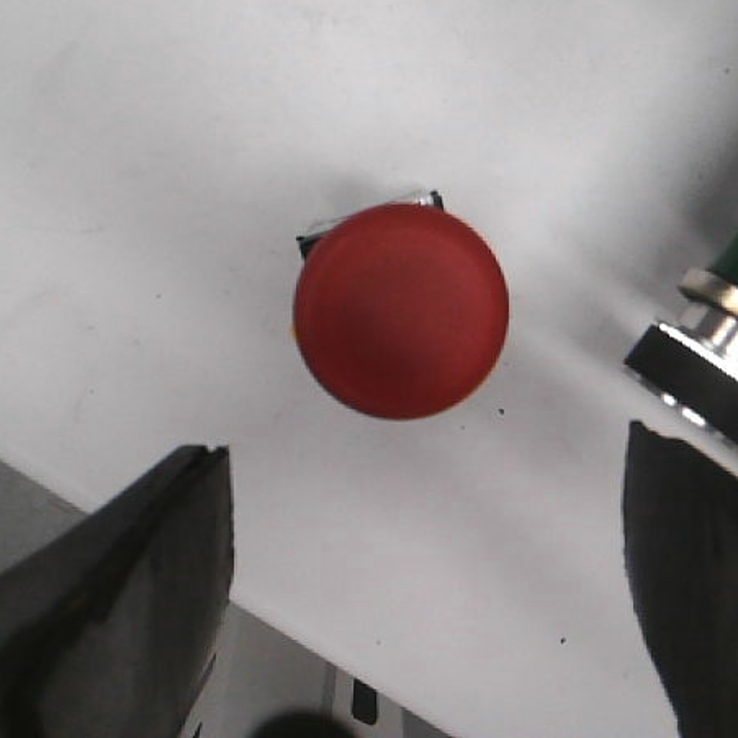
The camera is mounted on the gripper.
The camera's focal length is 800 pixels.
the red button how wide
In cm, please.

3.8 centimetres

